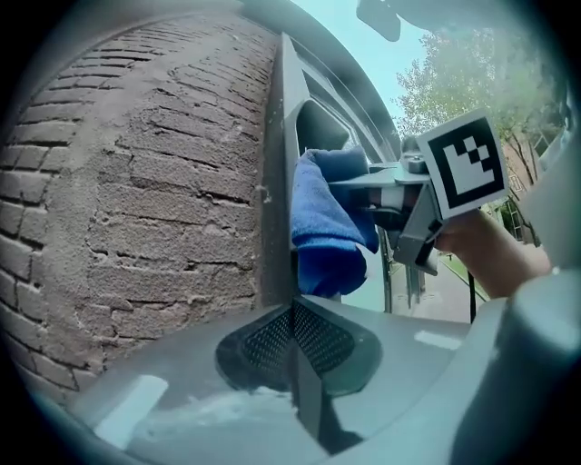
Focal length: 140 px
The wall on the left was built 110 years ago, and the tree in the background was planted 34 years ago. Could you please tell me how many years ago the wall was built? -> 110 years ago
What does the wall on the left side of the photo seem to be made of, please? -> Brick
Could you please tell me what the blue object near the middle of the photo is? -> It is a blue cloth.
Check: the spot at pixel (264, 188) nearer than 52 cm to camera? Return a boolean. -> True
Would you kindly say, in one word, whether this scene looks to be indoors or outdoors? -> Outdoors
